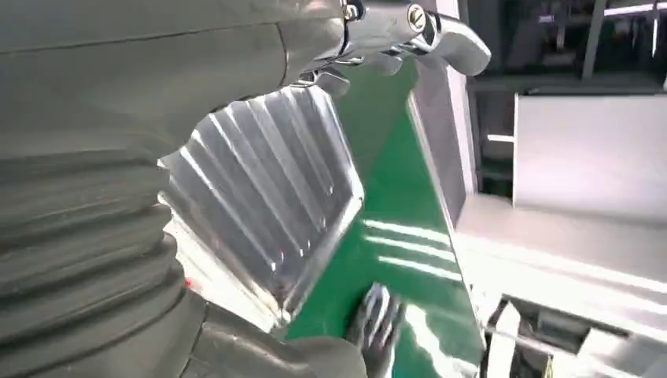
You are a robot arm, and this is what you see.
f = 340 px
**How far back from the lens is point <229, 301>? Round it.**
About 14 inches.

